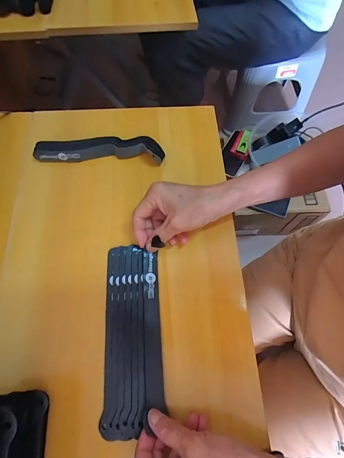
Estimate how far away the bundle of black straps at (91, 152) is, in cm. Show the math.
Endpoints: (34, 148), (163, 150)
Physical size: about 19.1 cm
Size in pixels = sqrt((163 - 34)^2 + (150 - 148)^2) = 129 px
Focal length: about 260 px
Depth = focal length * physical size / size in pixels = 260 * 19.1 / 129 = 38.5 cm
